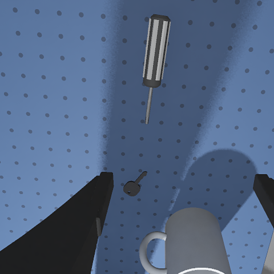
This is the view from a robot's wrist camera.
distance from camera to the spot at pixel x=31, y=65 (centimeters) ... 36.5
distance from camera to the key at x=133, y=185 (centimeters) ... 41.8
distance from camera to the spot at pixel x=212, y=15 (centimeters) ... 32.2
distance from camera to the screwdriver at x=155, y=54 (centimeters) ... 32.4
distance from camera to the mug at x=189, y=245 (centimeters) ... 36.3
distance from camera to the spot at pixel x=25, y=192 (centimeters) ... 44.2
